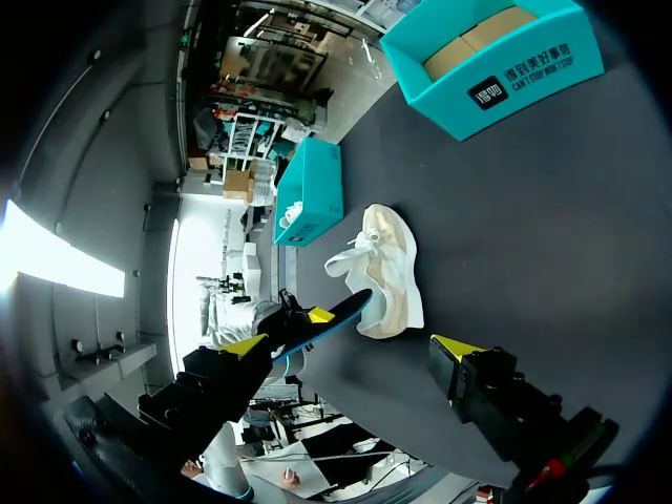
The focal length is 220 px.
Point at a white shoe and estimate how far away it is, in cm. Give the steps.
Pixel: (381, 259)
Edges: (359, 233), (409, 327)
Size in the image = sqrt((409 - 359)^2 + (327 - 233)^2) = 106 px
Actual size: about 20.5 cm
Distance = focal length * actual size / size in the image = 220 * 20.5 / 106 = 42.5 cm
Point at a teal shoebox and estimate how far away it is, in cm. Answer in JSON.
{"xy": [311, 179], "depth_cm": 64.7}
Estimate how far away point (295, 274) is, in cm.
108.7
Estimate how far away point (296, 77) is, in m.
3.479
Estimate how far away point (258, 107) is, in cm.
249.8
